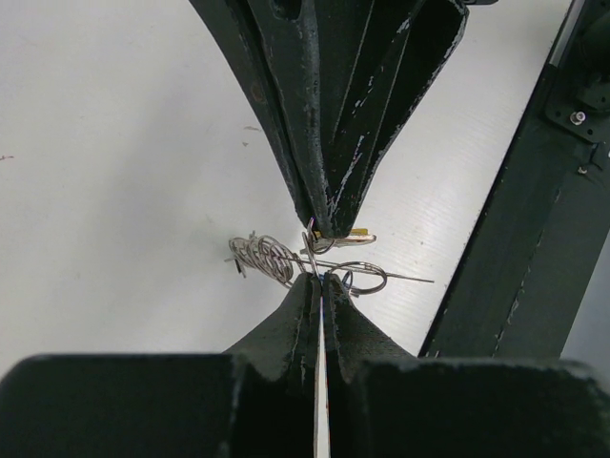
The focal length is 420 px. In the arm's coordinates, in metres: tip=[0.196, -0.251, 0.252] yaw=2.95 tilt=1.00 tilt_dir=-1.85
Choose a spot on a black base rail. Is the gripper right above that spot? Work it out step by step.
Black base rail: pixel (527, 239)
Where the gripper would land: (290, 281)
Error right in the picture ≈ 0.236 m
Error up in the picture ≈ 0.042 m
Picture right, in the arm's axes = (cos(yaw), sin(yaw)) = (cos(2.95), sin(2.95)) = (-0.982, 0.190)
Picture up, in the arm's axes = (-sin(yaw), cos(yaw)) = (-0.190, -0.982)
Move = error right × picture right + error up × picture up = 0.236 × (-0.982, 0.190) + 0.042 × (-0.190, -0.982) = (-0.240, 0.004) m
Goal = tip + move = (0.196, -0.251) + (-0.240, 0.004) = (-0.044, -0.247) m
Distance to move = √((-0.240)² + 0.004²) = 0.240 m
Lined up (within 0.02 m)? 0.240 ≥ 0.02, so no
